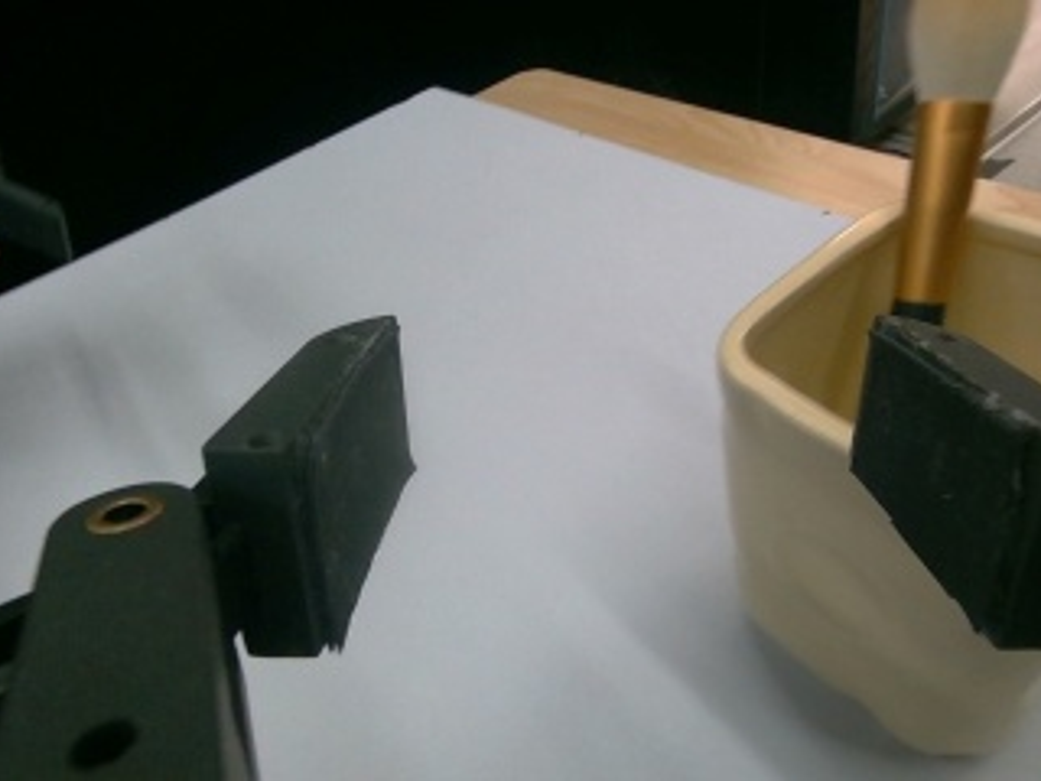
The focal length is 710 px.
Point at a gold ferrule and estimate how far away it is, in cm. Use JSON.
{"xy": [951, 122], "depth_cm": 16.3}
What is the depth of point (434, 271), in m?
0.408
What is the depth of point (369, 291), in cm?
40.5
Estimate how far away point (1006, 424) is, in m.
0.077
